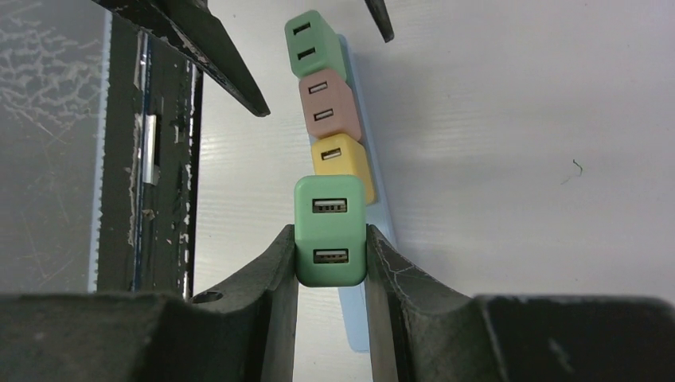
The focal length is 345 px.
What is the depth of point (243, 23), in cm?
32.1
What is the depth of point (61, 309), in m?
0.034
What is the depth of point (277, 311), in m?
0.080
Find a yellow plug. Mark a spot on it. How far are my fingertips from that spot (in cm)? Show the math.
Where the fingertips would meet: at (332, 231), depth ≈ 15.0 cm
Yellow plug: at (342, 159), depth ≈ 19.9 cm
Ahead = object depth - fingertip depth = 19.9 - 15.0 = 4.9 cm
Right of the fingertips ≈ 0.6 cm
Down from the fingertips ≈ -3.6 cm
Distance = sqrt(ahead^2 + right^2 + down^2) = sqrt(4.9^2 + 0.6^2 + (-3.6)^2) = 6.1 cm
